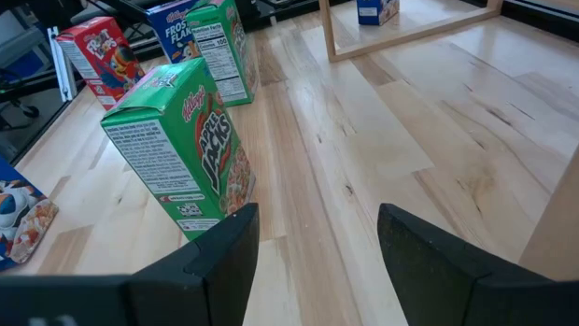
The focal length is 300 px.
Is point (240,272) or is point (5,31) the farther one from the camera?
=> point (5,31)
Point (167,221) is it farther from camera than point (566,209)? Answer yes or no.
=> yes
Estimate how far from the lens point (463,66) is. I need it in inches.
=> 14.2 inches
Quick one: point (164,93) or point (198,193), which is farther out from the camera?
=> point (198,193)
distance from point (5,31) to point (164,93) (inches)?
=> 146.5 inches
